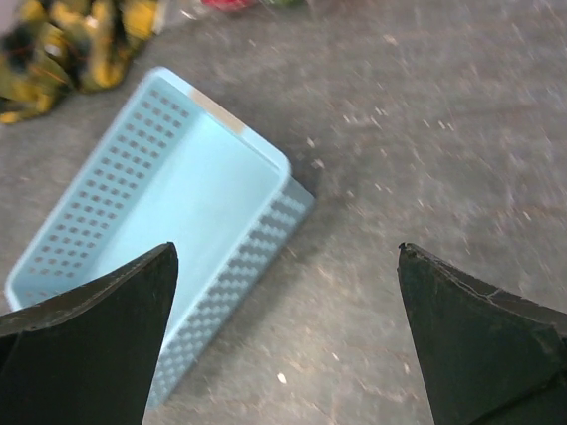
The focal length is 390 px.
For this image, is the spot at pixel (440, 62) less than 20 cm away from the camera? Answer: No
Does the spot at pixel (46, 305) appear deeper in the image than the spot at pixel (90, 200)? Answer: No
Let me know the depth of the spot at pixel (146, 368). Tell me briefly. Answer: Around 12.0 cm.
